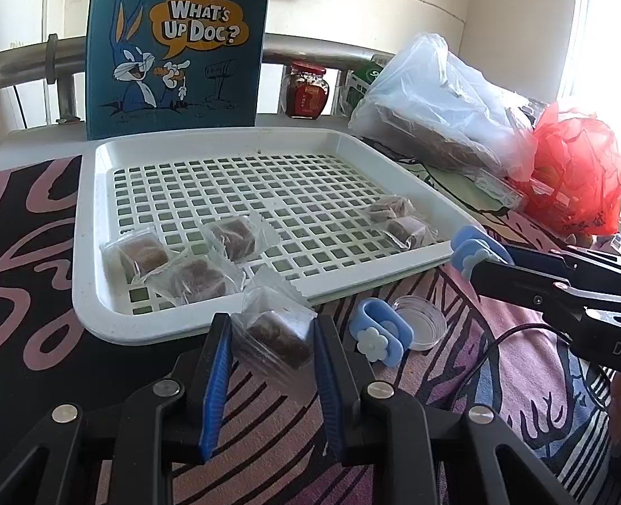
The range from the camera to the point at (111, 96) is 365 millimetres.
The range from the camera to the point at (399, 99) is 519 millimetres.
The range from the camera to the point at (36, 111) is 552 millimetres.
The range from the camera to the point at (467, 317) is 242 millimetres.
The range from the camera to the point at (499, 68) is 1930 millimetres.
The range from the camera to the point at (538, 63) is 1671 millimetres.
